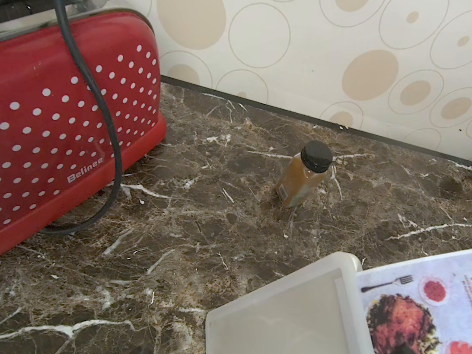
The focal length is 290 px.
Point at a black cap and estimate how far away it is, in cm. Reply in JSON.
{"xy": [315, 154], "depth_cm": 38.8}
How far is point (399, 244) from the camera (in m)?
0.51
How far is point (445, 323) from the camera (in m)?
0.16
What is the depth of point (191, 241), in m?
0.38
